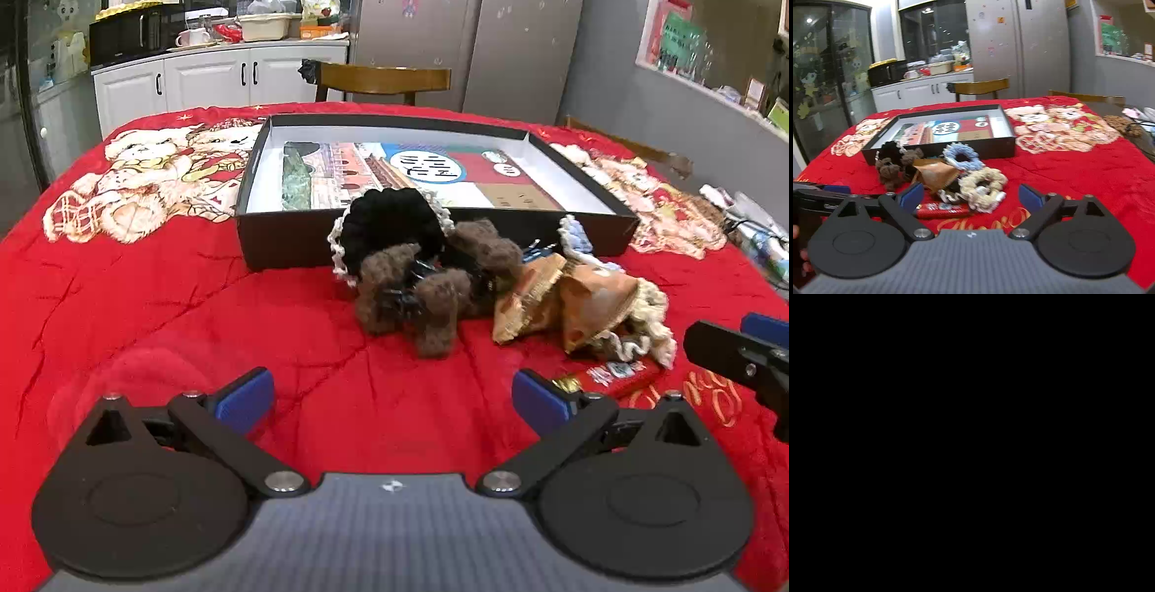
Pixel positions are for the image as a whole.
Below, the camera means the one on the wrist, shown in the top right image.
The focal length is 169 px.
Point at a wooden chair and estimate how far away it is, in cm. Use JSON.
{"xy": [980, 88], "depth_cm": 118.6}
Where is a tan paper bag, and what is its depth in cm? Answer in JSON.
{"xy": [938, 174], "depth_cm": 21.7}
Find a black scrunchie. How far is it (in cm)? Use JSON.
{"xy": [891, 150], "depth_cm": 28.6}
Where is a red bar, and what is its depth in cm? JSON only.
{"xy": [942, 210], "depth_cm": 20.3}
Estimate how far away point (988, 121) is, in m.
0.458
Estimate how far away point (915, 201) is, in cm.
10.8
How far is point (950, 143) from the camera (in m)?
0.297
